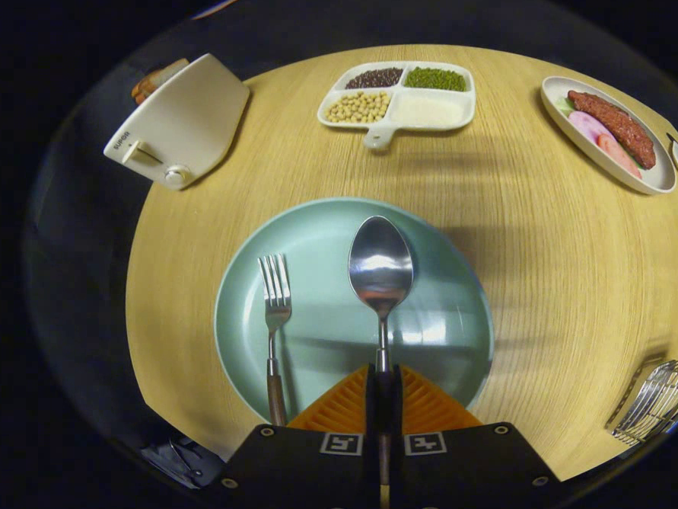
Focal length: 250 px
Prompt: Pick the nearer of the spot at pixel (213,272) and the fork at (275,310).
A) the fork at (275,310)
B) the spot at pixel (213,272)
Response: A)

Prompt: Which is further off, the spot at pixel (243,331) or the pale green plate at (448,326)?
A) the pale green plate at (448,326)
B) the spot at pixel (243,331)
Response: B)

Prompt: How much distance separates the camera from the spoon at (381,269)?
A) 160 mm
B) 75 mm
Response: A)

Prompt: Could you check which is nearer to the camera, the spot at pixel (215,218) or the spot at pixel (467,92)?
A) the spot at pixel (467,92)
B) the spot at pixel (215,218)
Response: A)

Prompt: From the camera, how far is the spot at pixel (463,436)?
A) 52 mm
B) 28 mm
Response: A)

Prompt: Judging from the image, how far is the pale green plate at (448,326) from the spoon at (381,269)?
A) 64 mm
B) 148 mm
C) 97 mm
Response: A)

Prompt: Please determine how far apart the spot at pixel (243,331) and the fork at (275,310) are.
A) 40 mm
B) 84 mm
Response: A)

